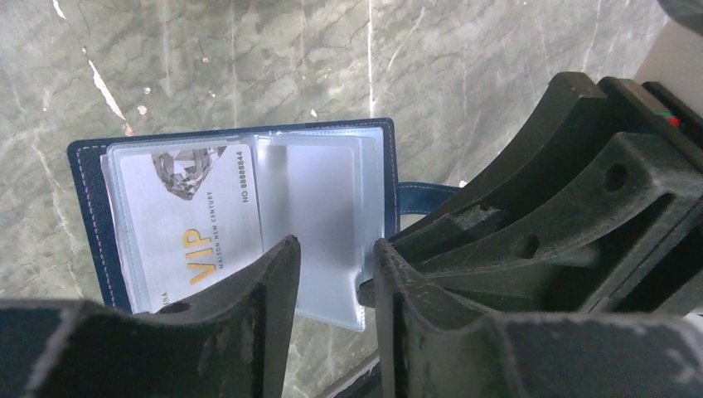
[request] How much more forward travel do the fingers need to be level with the pale VIP credit card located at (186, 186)?
[reply] 2 centimetres
[request] State whether the pale VIP credit card appears left or right of the gripper.
[reply] Left
